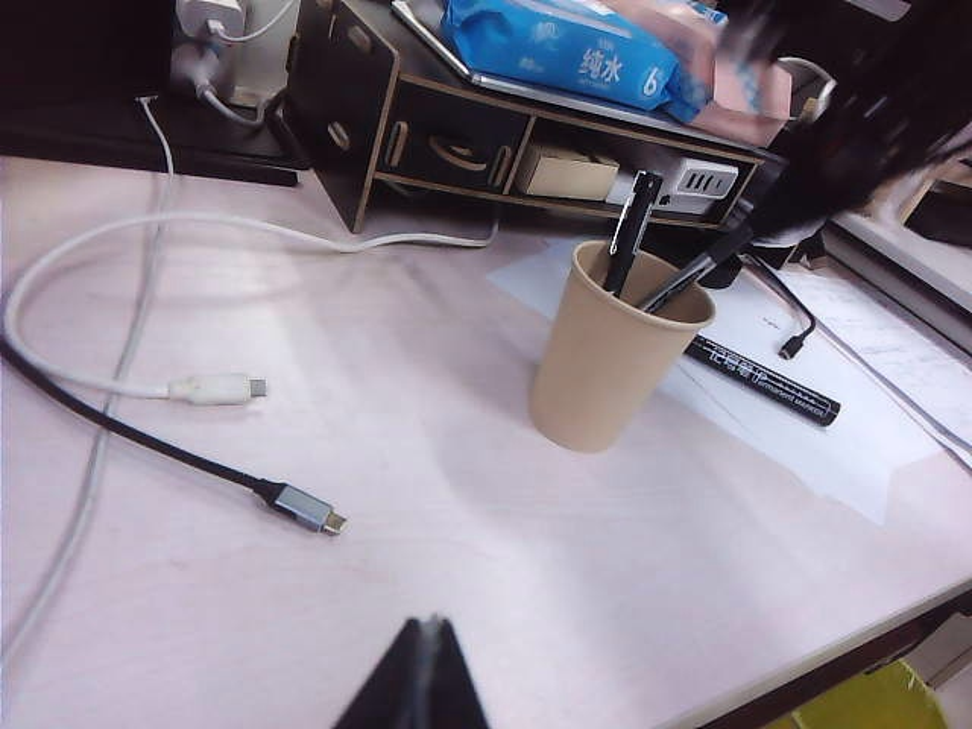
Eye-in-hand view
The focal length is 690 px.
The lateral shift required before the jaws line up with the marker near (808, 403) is 0.220 m right.
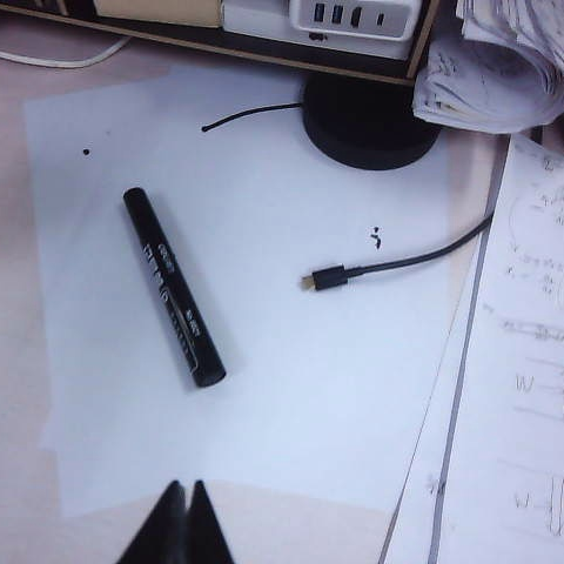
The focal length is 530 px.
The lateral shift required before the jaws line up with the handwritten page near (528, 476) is 0.150 m right.
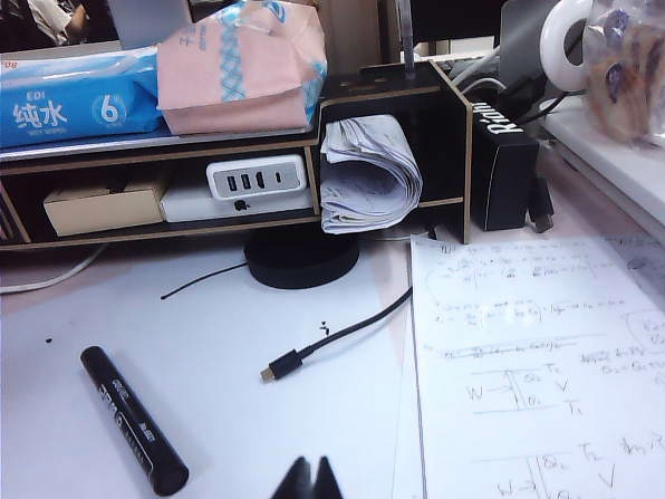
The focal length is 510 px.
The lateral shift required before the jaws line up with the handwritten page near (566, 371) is 0.127 m right.
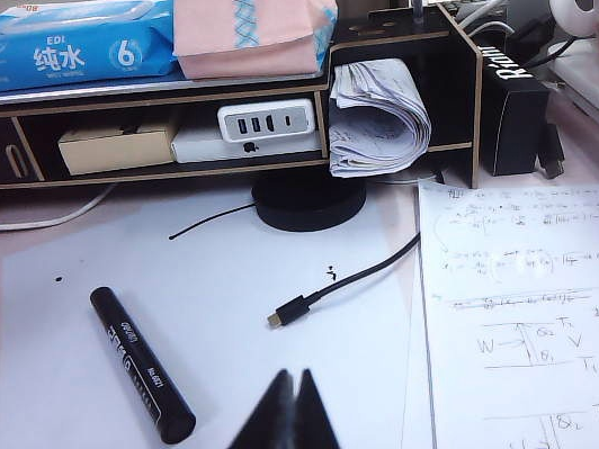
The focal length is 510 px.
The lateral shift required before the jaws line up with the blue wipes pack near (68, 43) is 0.211 m left.
